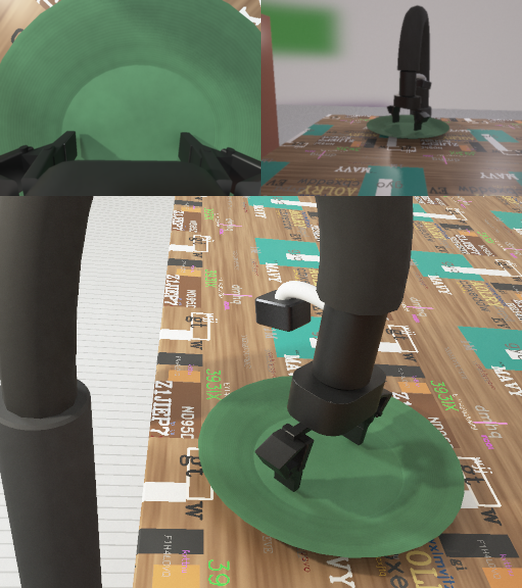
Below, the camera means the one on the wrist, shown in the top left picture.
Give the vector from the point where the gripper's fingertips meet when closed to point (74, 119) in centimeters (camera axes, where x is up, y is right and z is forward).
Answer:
(2.1, -4.7, 0.2)

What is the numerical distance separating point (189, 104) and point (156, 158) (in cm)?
5.8

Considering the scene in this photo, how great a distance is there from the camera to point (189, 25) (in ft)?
0.31

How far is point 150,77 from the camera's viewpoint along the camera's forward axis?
0.11 metres

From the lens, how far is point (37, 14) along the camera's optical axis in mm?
106

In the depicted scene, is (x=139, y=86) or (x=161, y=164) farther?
(x=139, y=86)

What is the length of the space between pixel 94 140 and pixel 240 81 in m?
0.13

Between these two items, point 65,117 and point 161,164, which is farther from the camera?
point 65,117

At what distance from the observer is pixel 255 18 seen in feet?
0.35

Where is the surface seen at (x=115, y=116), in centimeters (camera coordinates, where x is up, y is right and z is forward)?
(-1.6, -1.3, 12.1)

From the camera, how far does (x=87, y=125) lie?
123 mm

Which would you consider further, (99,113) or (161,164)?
(99,113)

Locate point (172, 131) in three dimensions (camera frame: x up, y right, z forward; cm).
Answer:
(-3.0, 3.7, 12.4)

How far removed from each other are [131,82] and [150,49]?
0.03 m

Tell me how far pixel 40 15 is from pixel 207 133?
0.16 metres

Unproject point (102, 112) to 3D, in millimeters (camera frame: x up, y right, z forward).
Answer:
(-12, -24, 120)

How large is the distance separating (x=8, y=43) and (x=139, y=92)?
4.37 inches

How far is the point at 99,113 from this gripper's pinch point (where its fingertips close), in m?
0.04

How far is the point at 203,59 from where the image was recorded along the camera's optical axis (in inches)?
4.08

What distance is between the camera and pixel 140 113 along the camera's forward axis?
12.0 cm

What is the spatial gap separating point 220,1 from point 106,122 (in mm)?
118

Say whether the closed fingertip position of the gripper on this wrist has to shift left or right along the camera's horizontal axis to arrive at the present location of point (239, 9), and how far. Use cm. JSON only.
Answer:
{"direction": "right", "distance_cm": 8.4}

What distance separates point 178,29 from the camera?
97 mm

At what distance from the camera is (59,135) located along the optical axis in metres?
0.12
